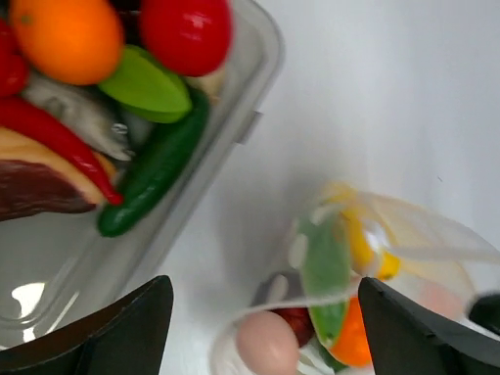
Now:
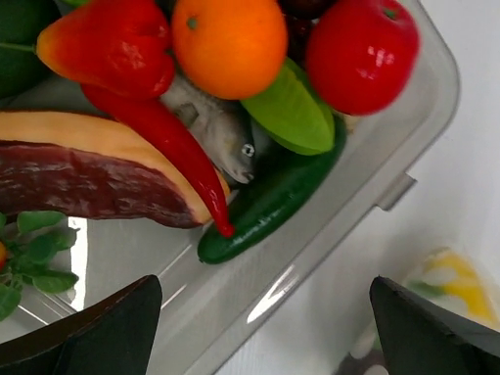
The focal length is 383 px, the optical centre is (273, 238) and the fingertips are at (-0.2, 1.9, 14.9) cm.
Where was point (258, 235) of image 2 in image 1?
[150, 200]
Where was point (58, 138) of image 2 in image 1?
out of view
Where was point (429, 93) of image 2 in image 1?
[258, 44]
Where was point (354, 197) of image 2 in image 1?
[215, 142]
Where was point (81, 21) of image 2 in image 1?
out of view
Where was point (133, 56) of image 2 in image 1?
out of view
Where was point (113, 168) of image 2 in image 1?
out of view
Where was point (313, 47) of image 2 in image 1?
[143, 27]
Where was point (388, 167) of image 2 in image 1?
[240, 111]
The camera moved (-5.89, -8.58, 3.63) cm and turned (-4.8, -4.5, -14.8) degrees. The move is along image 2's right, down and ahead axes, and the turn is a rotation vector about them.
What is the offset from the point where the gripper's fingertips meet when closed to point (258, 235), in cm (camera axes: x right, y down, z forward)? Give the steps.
Match in image 1: (150, 200)
Lens distortion: small
With the camera's turn undone = (150, 200) rotated by (4.8, 4.5, 14.8) degrees = (198, 142)
Parallax in y = 142 - 235 = -93 px
Pixels from centre = 142 - 238 = -96 px
Depth = (focal length * move down - pixels from centre * move ahead) / parallax = (383 * (-8.58) - (-96) * 3.63) / (-93) = (-3286.14 - (-348.48)) / (-93) = -2937.66 / (-93) = 31.6 cm
Right of the camera = (x - centre x) * depth / focal length = (258 - 273) * 31.6 / 383 = -1.2 cm
Down from the camera = (y - centre y) * depth / focal length = (235 - 238) * 31.6 / 383 = -0.2 cm
From the fingertips = (right, down, depth) - fingertips = (-1.2, -0.2, 31.6) - (-0.2, 1.9, 14.9) = (-1.0, -2.1, 16.7) cm
Is that point where the fingertips would close? no
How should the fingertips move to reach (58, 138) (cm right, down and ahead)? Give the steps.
Match in image 1: out of view, so can't triangulate
Depth by eye: about 27.6 cm
Right of the camera: about -15.7 cm
Down from the camera: about -7.3 cm
From the fingertips = (right, down, depth) - fingertips = (-15.7, -7.3, 27.6) - (-0.2, 1.9, 14.9) = (-15.5, -9.2, 12.7) cm
Is that point where the fingertips would close? no
